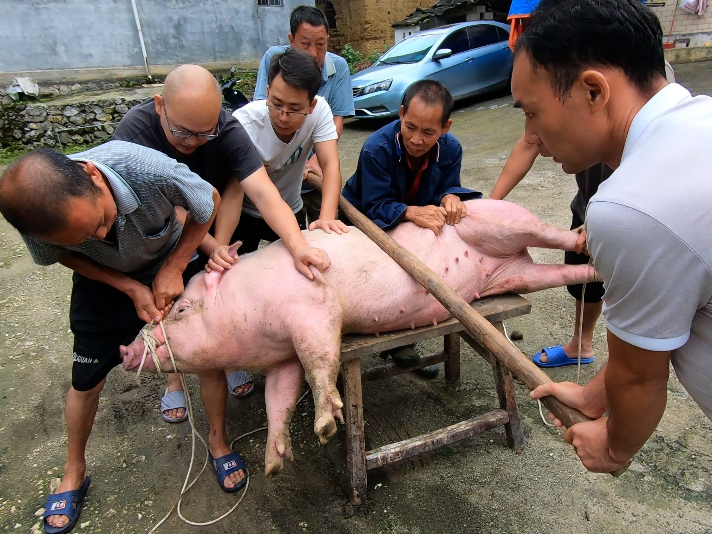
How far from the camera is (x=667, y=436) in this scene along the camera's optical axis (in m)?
2.47

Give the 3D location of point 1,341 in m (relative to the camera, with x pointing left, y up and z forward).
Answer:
(2.71, -0.57, 3.65)

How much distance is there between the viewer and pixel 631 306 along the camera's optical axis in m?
1.01

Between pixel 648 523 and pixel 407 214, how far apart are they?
5.81 ft

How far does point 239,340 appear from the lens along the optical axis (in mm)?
2121

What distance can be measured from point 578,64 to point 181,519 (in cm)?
241

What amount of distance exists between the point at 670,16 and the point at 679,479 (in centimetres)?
1222

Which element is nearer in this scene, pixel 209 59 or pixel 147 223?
pixel 147 223

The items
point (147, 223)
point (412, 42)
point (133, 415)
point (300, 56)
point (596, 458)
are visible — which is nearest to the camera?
point (596, 458)

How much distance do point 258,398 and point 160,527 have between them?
3.19 feet

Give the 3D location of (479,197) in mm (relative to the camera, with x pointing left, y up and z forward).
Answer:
(-771, 430, 3016)

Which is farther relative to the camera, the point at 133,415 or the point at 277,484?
the point at 133,415

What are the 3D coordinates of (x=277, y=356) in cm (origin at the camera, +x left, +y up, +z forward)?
(35, -40, 217)

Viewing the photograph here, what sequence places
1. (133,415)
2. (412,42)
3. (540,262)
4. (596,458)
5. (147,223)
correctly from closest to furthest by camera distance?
(596,458), (147,223), (133,415), (540,262), (412,42)

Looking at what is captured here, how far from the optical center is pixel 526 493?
2261 mm

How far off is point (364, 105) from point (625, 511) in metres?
8.12

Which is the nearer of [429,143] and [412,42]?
[429,143]

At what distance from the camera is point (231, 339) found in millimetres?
2117

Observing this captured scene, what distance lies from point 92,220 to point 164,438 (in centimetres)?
159

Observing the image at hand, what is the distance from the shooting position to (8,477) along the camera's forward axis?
253cm

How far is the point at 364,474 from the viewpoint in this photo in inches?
89.1

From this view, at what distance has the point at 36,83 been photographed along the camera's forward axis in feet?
29.4

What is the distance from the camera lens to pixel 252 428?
2823 millimetres
